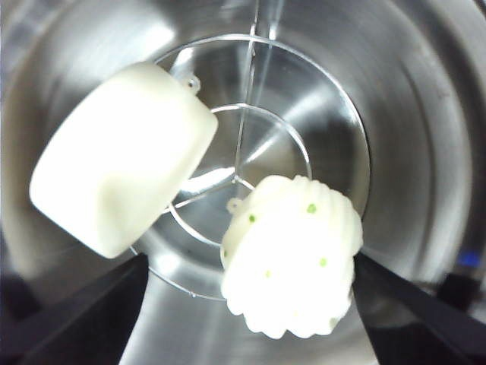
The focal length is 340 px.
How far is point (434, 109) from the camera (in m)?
0.103
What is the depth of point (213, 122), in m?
0.117
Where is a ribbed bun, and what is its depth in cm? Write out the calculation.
Location: (293, 255)
Edge pixels: (274, 338), (304, 176)
Size in pixels = √((304 − 274)² + (338 − 176)²) = 165 px
Real size ≈ 5.6 cm
Distance from the camera = focal length × real size / size in pixels = 340 × 5.6 / 165 = 11.5 cm
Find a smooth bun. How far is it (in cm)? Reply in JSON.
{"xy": [121, 166], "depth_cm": 9.7}
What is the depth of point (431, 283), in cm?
11.4
